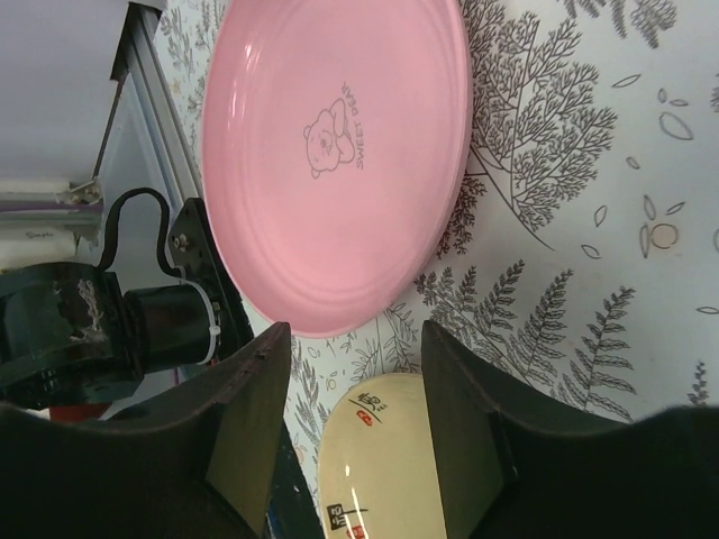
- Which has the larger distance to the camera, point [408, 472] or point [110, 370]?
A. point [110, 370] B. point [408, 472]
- A
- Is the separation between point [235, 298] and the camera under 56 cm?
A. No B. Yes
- B
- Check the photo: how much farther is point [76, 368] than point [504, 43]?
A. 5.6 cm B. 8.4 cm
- B
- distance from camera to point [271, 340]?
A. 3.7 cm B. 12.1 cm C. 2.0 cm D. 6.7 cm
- B
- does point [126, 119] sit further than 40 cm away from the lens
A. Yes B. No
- A
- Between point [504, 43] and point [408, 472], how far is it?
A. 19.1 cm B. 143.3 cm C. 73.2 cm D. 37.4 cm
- A
